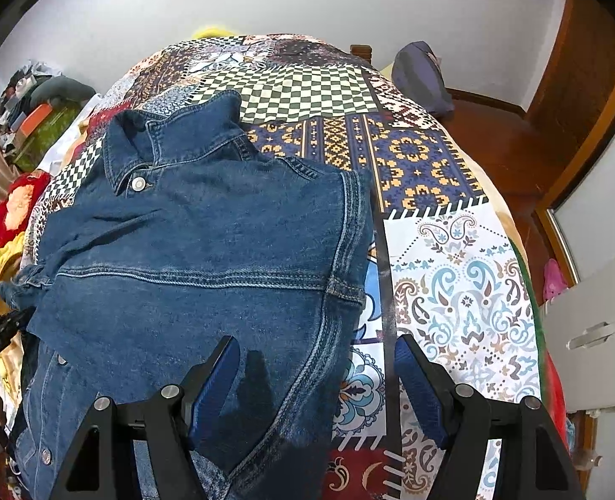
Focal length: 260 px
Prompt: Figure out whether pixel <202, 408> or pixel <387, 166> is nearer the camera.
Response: Pixel <202, 408>

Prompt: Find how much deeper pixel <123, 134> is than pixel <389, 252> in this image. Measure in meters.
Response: 0.049 meters

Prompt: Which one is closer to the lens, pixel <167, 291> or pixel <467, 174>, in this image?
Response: Pixel <167, 291>

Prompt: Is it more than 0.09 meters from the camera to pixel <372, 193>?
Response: Yes

